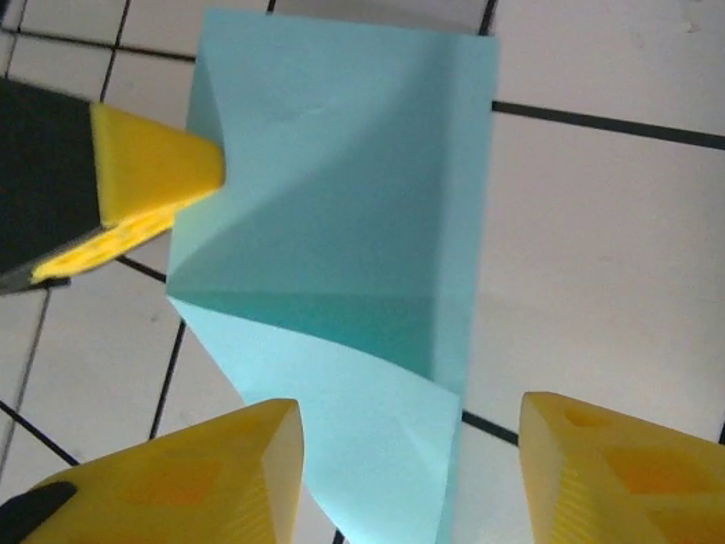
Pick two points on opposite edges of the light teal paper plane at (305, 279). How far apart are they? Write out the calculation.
Physical size: about 9.7 cm
Edge pixels: (170, 266), (473, 296)
Size in the image = sqrt((473 - 170)^2 + (296 - 266)^2) = 304 px
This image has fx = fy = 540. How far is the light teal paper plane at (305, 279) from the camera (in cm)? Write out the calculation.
Depth = focal length * physical size / size in the image = 540 * 9.7 / 304 = 17.2 cm
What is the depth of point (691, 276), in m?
0.149
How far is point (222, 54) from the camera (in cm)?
18.7
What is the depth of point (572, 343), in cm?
16.1
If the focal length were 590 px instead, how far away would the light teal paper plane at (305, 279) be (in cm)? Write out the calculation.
Depth = focal length * physical size / size in the image = 590 * 9.7 / 304 = 18.8 cm
